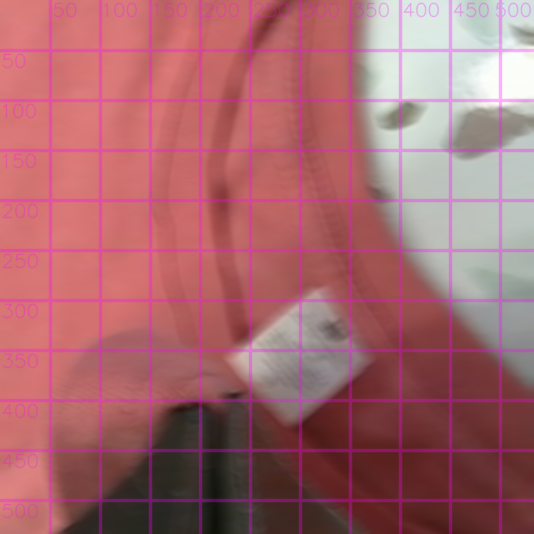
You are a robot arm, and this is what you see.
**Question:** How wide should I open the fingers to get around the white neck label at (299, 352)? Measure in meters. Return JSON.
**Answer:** {"estimate_m": 0.031}

